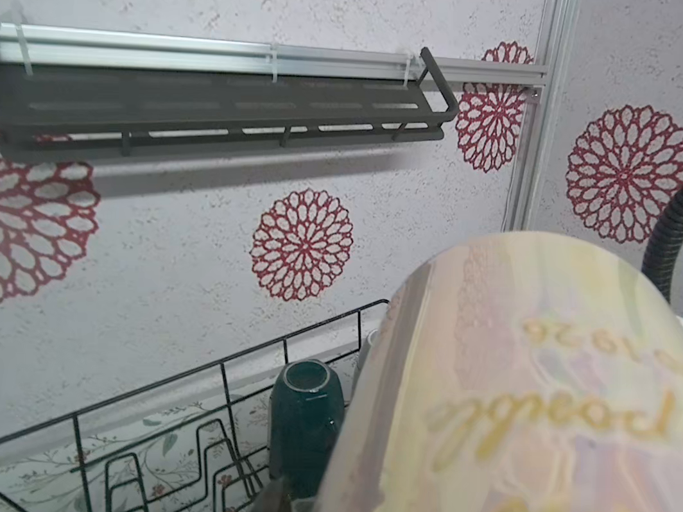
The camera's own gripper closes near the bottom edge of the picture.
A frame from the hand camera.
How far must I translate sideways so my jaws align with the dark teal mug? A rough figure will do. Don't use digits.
Seven centimetres left.
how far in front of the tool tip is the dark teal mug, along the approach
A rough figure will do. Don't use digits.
Twenty-four centimetres.
